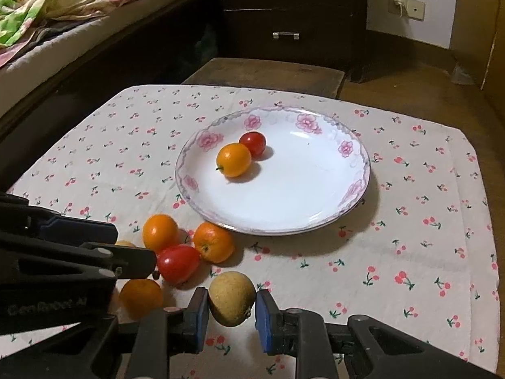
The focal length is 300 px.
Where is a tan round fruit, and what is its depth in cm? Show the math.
Location: (232, 299)
Endpoints: (232, 271), (232, 327)
Size in the image = 327 - 271 = 56 px
Real size ≈ 2.7 cm
Distance from the camera = focal length · real size / size in the image = 300 · 2.7 / 56 = 14.5 cm
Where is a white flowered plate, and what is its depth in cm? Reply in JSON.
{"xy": [362, 187], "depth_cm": 23.7}
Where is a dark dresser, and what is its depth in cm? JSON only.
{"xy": [289, 9], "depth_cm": 81.1}
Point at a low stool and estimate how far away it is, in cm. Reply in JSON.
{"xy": [264, 74], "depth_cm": 49.4}
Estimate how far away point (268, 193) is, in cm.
28.7
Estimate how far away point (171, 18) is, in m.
0.714
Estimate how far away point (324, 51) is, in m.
0.899
